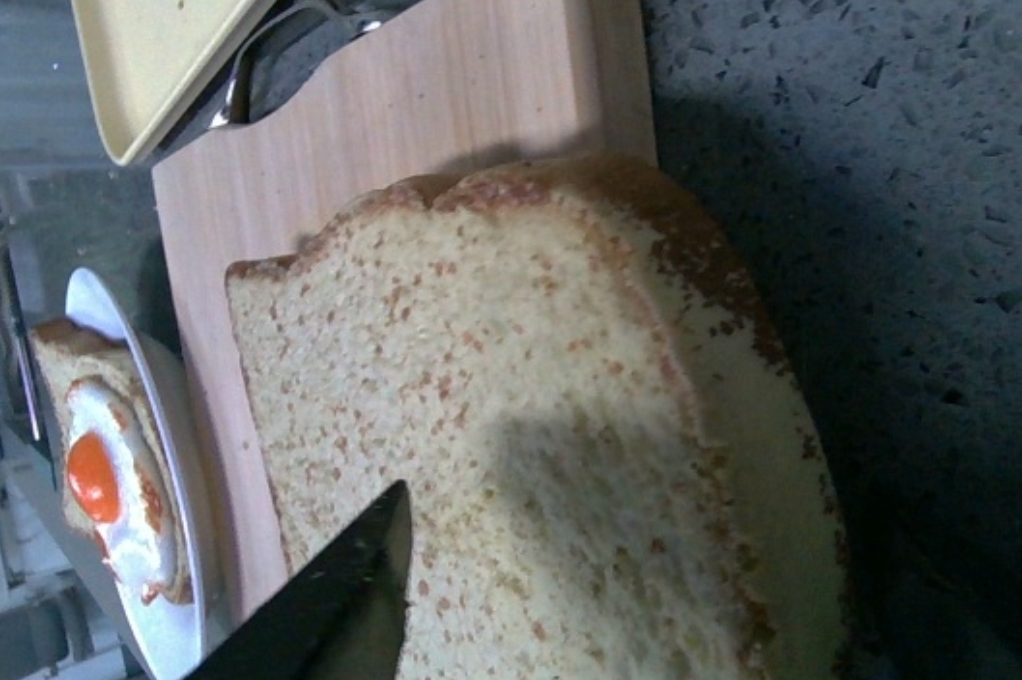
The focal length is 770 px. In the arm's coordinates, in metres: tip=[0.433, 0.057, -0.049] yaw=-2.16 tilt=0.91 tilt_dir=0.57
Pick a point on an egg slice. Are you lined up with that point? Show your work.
Egg slice: pixel (114, 480)
Going straight down, the gripper lands at: (619, 502)
Gap right in the image ~ -0.298 m
Gap up in the image ~ -0.094 m (measured parallel to the ground, though from here the point appears above the landing spot)
Image right, in the arm's axes = (cos(yaw), sin(yaw)) = (cos(-2.16), sin(-2.16)) = (-0.556, -0.831)
Image up, in the arm's axes = (-sin(yaw), cos(yaw)) = (0.831, -0.556)
Move = gap right * image right + gap up * image up = -0.298 * (-0.556, -0.831) + (-0.094) * (0.831, -0.556) = (0.088, 0.300) m
Goal = tip + move = (0.433, 0.057) + (0.088, 0.300) = (0.521, 0.357) m
Length of the move = sqrt(0.088**2 + 0.300**2) = 0.313 m
Lined up (within 0.02 m)? 0.313 >= 0.02, so no
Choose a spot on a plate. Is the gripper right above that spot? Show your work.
Plate: pixel (178, 634)
Going straight down, the gripper lands at: (619, 502)
Gap right in the image ~ -0.275 m
Gap up in the image ~ -0.162 m
Image right, in the arm's axes = (cos(yaw), sin(yaw)) = (cos(-2.16), sin(-2.16)) = (-0.556, -0.831)
Image up, in the arm's axes = (-sin(yaw), cos(yaw)) = (0.831, -0.556)
Move = gap right * image right + gap up * image up = -0.275 * (-0.556, -0.831) + (-0.162) * (0.831, -0.556) = (0.018, 0.319) m
Goal = tip + move = (0.433, 0.057) + (0.018, 0.319) = (0.451, 0.376) m
Length of the move = sqrt(0.018**2 + 0.319**2) = 0.320 m
Lined up (within 0.02 m)? 0.320 >= 0.02, so no
